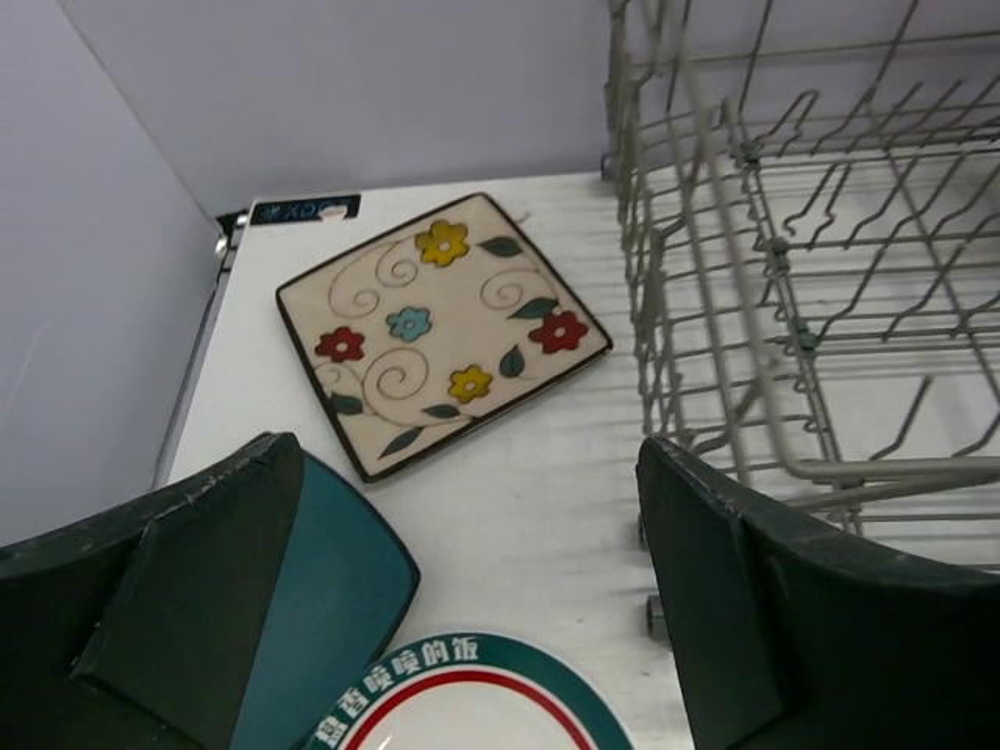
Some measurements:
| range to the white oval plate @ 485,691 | 0.353 m |
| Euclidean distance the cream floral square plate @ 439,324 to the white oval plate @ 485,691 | 0.272 m |
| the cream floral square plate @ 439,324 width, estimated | 0.212 m |
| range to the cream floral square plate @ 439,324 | 0.501 m |
